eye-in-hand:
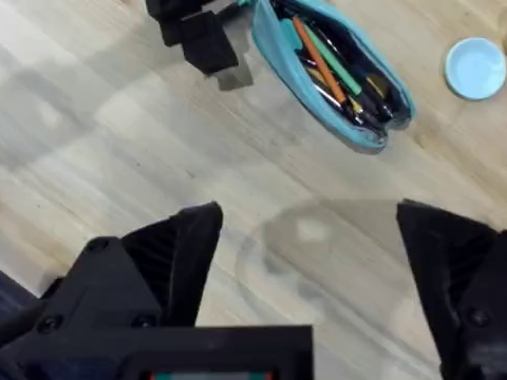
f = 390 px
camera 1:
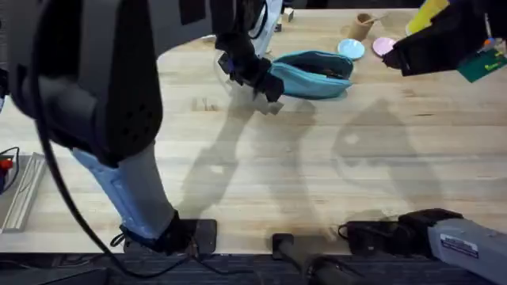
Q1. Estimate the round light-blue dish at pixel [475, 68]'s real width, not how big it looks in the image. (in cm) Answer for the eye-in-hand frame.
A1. 8.3

